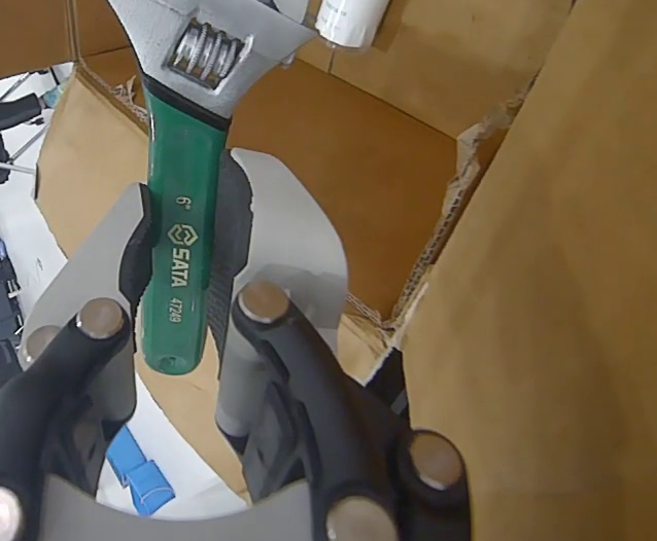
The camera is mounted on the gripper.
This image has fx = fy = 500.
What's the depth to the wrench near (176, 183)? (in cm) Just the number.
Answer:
11.4
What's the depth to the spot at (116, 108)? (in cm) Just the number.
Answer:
29.1
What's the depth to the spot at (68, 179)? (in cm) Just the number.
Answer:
32.6
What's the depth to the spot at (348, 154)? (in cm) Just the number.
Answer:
30.2
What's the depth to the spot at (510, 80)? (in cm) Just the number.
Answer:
29.4
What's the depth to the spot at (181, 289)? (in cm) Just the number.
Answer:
13.0
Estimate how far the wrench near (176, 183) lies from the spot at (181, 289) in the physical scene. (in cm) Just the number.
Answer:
3.1
